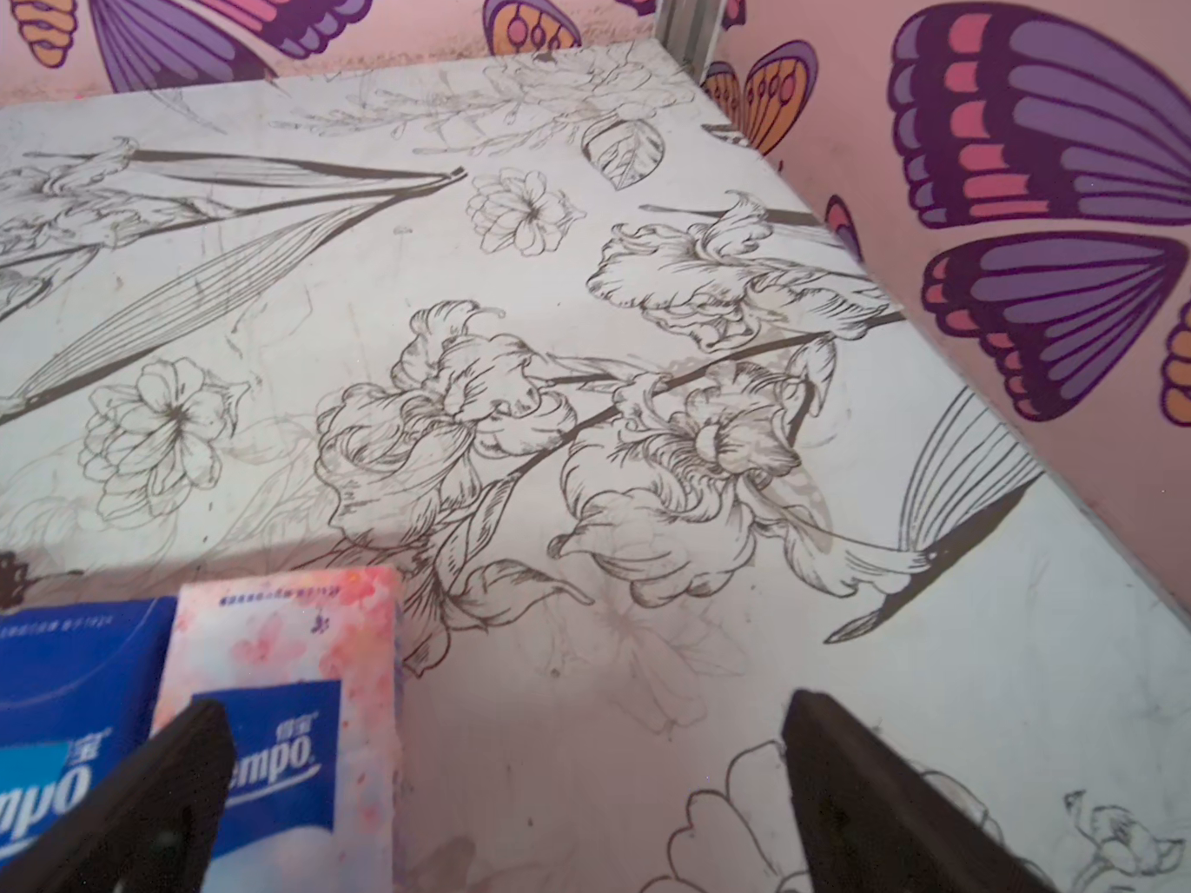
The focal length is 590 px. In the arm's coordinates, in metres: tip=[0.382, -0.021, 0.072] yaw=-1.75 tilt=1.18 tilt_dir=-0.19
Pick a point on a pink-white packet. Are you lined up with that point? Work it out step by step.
Pink-white packet: pixel (283, 644)
Going straight down, the gripper lands at: (506, 801)
Gap right in the image ≈ -0.052 m
Gap up in the image ≈ 0.024 m
Image right, in the arm's axes = (cos(yaw), sin(yaw)) = (cos(-1.75), sin(-1.75)) = (-0.178, -0.984)
Image up, in the arm's axes = (-sin(yaw), cos(yaw)) = (0.984, -0.178)
Move = gap right * image right + gap up * image up = -0.052 * (-0.178, -0.984) + 0.024 * (0.984, -0.178) = (0.033, 0.047) m
New position = tip + move = (0.382, -0.021) + (0.033, 0.047) = (0.415, 0.026) m
Length of the move = sqrt(0.033^2 + 0.047^2) = 0.057 m
Lined up (within 0.02 m)? 0.057 >= 0.02, so no
